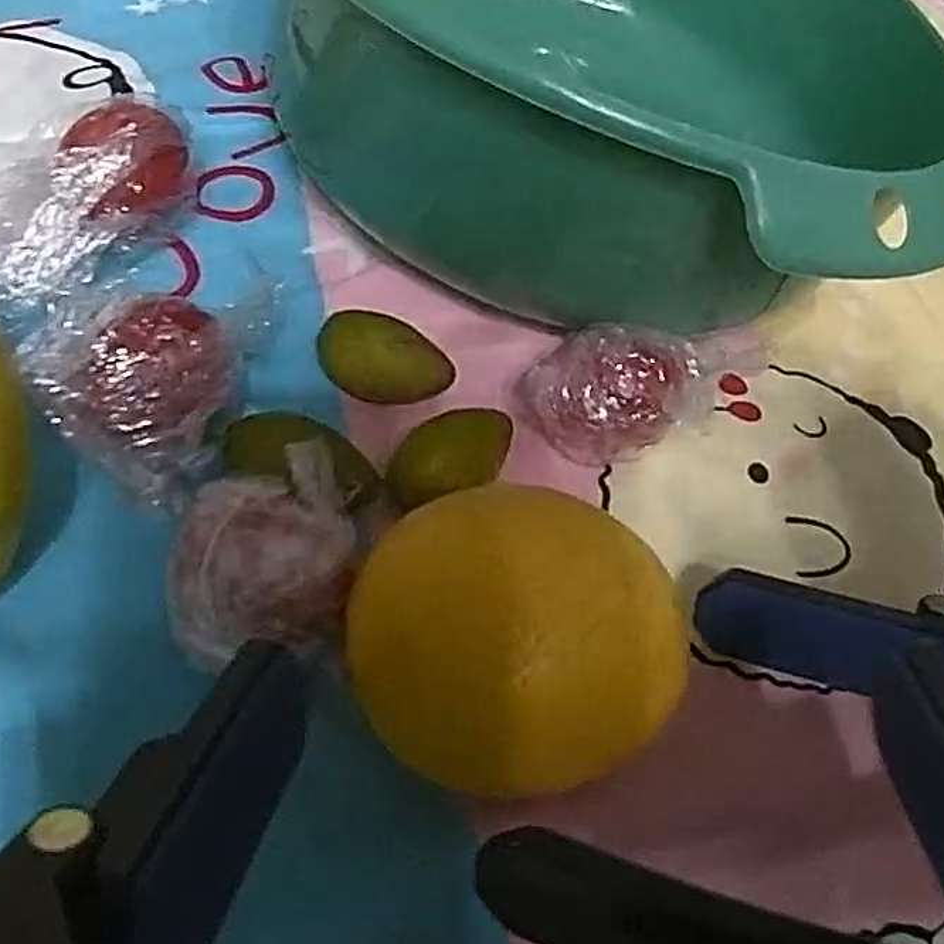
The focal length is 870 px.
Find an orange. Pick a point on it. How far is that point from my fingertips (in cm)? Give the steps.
Where the fingertips would meet: pixel (601, 649), depth ≈ 13.1 cm
Orange: pixel (516, 632), depth ≈ 12.1 cm
Ahead = object depth − fingertip depth = 12.1 − 13.1 = -1.0 cm
Right of the fingertips ≈ -1.2 cm
Down from the fingertips ≈ -0.5 cm
Total distance = √(ahead² + right² + down²) = √((-1.0)² + (-1.2)² + (-0.5)²) = 1.6 cm
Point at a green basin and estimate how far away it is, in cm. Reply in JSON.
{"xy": [729, 114], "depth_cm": 30.5}
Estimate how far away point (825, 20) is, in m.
0.276
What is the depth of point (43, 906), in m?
0.057
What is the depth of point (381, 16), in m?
0.139
